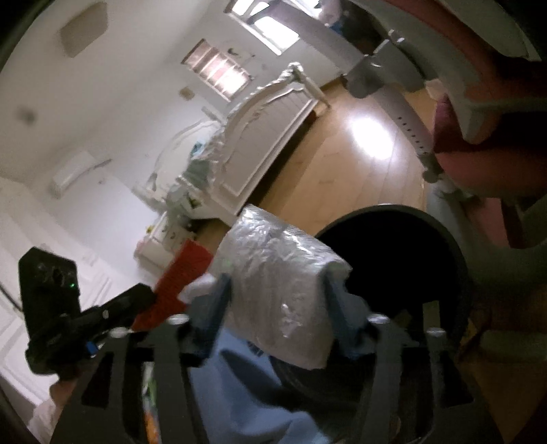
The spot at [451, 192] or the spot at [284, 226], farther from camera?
the spot at [451, 192]
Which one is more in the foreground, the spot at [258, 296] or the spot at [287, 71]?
the spot at [258, 296]
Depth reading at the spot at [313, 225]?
116.4 centimetres
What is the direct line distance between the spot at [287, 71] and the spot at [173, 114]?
228.5 centimetres
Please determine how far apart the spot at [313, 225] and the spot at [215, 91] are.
359.0 centimetres
